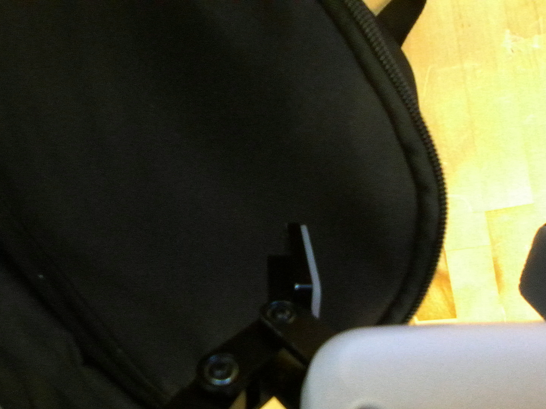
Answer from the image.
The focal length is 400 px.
what is distance of the spot at x=430, y=345 to the camera
approx. 7.7 cm
What's the camera depth reading for the spot at x=75, y=389?
approx. 23.2 cm
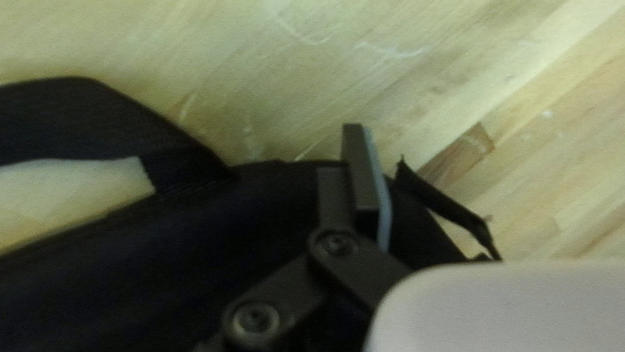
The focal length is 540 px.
what is distance of the strap at pixel x=26, y=107 to the camera
approx. 12.8 cm
What's the camera depth reading for the spot at x=199, y=328?
approx. 19.2 cm
